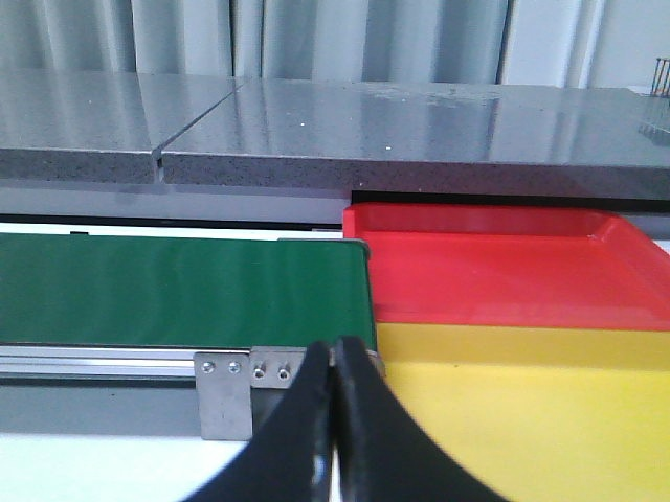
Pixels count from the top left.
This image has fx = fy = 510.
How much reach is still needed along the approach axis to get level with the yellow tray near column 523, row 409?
199 millimeters

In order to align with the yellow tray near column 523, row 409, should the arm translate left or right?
Right

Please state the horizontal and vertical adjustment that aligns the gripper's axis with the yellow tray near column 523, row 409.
Right by 129 millimeters, down by 166 millimeters

